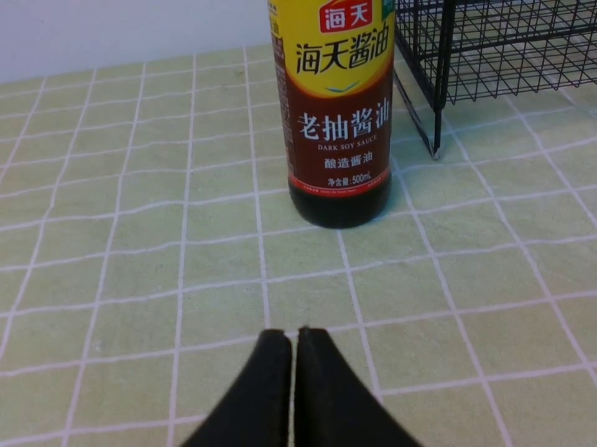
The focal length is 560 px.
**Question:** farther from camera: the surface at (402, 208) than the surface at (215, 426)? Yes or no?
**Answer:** yes

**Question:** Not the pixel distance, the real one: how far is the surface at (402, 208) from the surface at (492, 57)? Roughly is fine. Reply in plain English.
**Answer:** Best guess: 8 inches.

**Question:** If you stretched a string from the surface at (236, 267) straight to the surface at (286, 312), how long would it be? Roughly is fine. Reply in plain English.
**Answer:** Roughly 2 inches.

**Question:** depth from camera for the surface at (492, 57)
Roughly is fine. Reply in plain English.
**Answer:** Roughly 19 inches from the viewpoint.

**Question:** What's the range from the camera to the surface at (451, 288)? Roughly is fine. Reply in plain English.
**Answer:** Close to 12 inches.

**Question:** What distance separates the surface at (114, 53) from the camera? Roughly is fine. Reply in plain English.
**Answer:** The depth is 21 inches.

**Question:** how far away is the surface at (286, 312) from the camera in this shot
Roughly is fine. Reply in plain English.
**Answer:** Maybe 12 inches.

